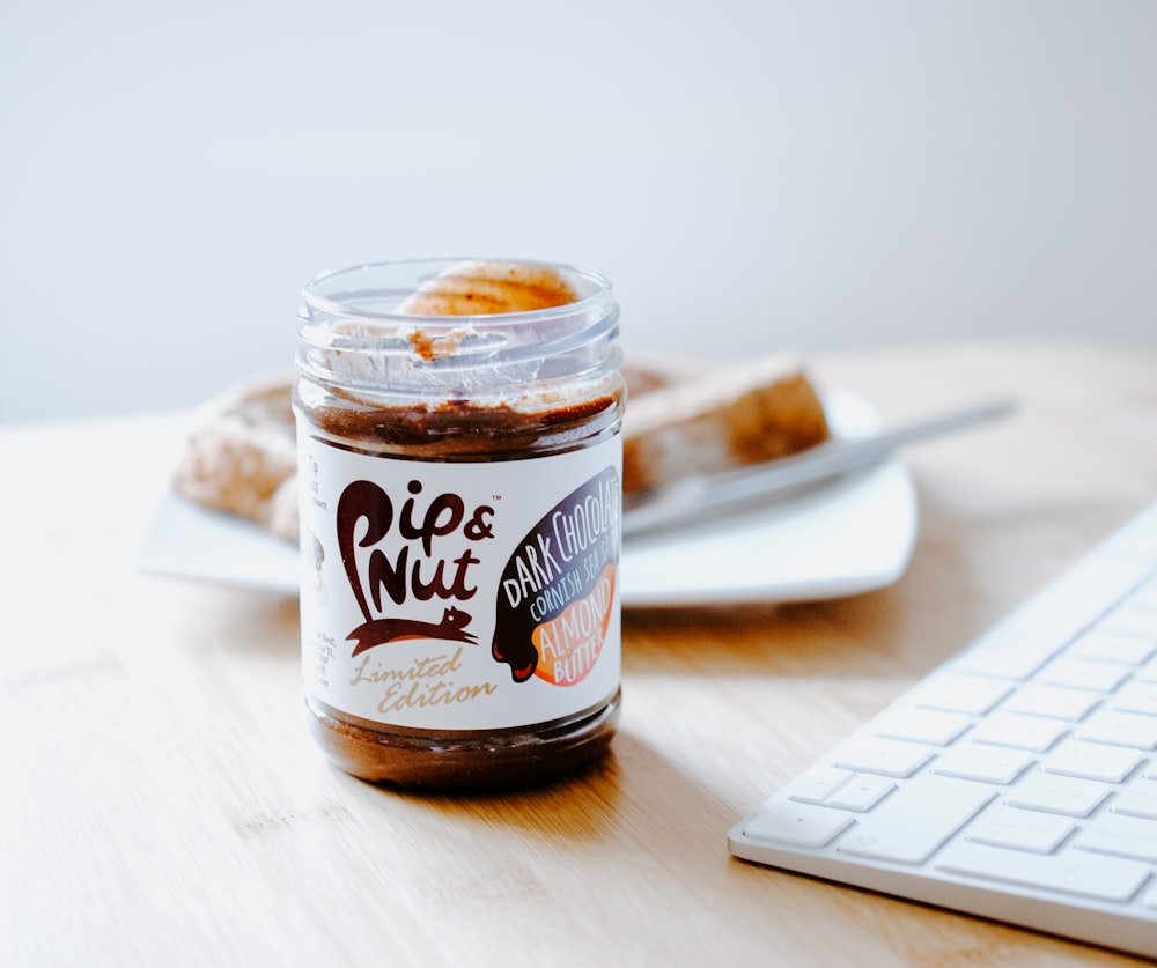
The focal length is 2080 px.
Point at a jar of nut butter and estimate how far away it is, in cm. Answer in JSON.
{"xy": [461, 518], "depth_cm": 40.9}
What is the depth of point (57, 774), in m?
0.45
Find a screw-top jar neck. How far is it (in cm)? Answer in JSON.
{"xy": [450, 342], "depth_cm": 41.2}
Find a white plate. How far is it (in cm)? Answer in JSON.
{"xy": [651, 566], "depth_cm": 54.8}
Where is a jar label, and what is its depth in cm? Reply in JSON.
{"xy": [461, 586], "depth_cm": 41.2}
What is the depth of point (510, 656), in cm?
41.6
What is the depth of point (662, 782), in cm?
44.2
